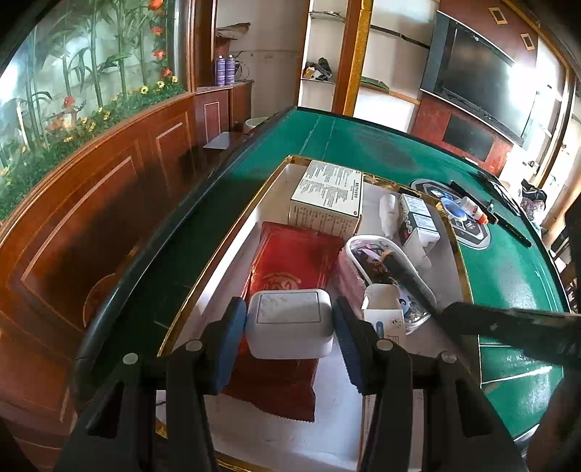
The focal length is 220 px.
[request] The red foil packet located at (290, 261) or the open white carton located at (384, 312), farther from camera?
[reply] the red foil packet
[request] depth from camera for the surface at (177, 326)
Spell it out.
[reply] five inches
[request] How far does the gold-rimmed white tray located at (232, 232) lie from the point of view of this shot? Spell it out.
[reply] eight inches
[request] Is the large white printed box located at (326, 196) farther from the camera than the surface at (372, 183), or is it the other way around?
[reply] the surface at (372, 183)
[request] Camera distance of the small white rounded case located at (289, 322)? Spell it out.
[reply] four inches
